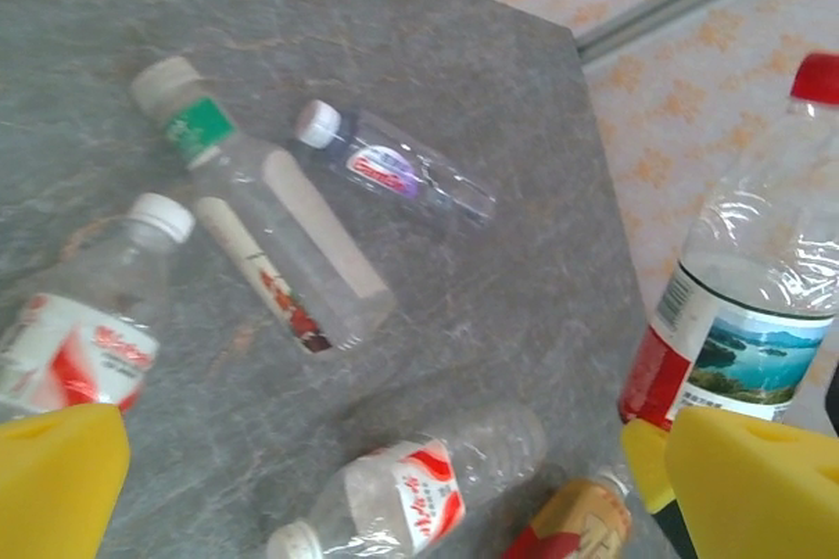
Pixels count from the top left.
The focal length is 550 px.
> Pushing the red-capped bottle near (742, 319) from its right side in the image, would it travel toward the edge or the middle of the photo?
the middle
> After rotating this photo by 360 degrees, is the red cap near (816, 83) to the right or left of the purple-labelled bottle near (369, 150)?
right
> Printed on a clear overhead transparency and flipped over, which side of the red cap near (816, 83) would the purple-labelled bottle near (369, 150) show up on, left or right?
right
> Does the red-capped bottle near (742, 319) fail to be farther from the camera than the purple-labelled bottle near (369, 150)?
yes
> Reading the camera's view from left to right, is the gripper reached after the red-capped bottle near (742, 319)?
no
